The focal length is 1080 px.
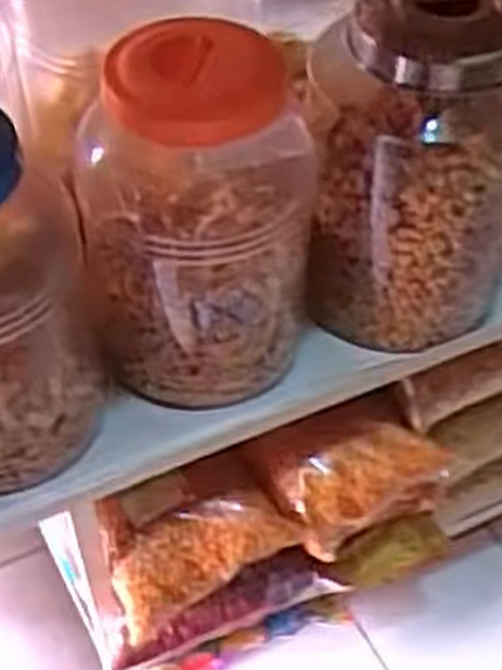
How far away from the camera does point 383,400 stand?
4.391 ft

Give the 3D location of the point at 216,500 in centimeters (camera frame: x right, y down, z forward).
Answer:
(-4.2, 19.8, 127.2)

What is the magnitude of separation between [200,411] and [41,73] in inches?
16.02

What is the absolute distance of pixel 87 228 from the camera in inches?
43.87

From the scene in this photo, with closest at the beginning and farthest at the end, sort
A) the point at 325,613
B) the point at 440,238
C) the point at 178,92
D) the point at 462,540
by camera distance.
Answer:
the point at 178,92 → the point at 440,238 → the point at 325,613 → the point at 462,540

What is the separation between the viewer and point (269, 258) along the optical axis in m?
1.144

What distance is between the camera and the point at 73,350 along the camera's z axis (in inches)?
46.21

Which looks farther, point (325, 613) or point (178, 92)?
point (325, 613)

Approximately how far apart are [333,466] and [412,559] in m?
0.284

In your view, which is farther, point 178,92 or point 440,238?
point 440,238

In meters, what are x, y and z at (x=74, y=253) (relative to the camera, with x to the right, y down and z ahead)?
(-0.182, -0.082, 1.124)

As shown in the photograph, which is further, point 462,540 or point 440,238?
point 462,540

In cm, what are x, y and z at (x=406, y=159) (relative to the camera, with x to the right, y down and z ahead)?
(15.7, -17.4, 111.5)

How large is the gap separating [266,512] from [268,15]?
1.990 feet

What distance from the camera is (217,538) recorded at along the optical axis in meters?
1.275

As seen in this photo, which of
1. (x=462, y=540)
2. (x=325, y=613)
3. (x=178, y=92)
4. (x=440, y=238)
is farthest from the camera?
(x=462, y=540)

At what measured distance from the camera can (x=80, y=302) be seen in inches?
44.86

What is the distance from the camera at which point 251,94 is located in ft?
3.292

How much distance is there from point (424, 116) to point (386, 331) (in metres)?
0.250

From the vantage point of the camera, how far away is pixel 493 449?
5.030 ft

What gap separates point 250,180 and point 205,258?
0.480ft

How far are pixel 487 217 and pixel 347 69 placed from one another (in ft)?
0.708

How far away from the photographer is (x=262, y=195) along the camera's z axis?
122.2cm
